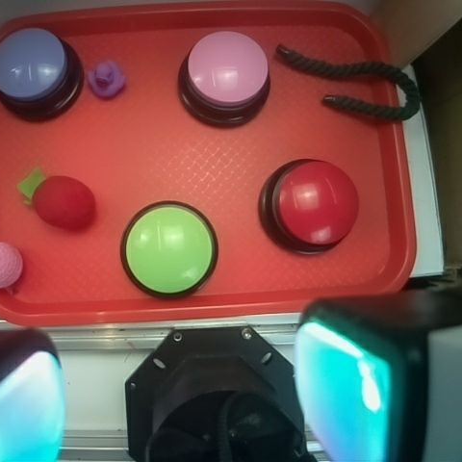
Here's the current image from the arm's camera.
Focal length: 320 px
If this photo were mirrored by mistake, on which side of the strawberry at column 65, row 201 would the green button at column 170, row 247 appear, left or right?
left
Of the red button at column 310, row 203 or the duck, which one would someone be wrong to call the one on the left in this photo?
the red button
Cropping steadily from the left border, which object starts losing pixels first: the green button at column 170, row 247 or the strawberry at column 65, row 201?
the strawberry
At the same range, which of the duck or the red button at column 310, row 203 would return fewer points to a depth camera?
the duck
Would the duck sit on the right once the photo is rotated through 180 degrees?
yes
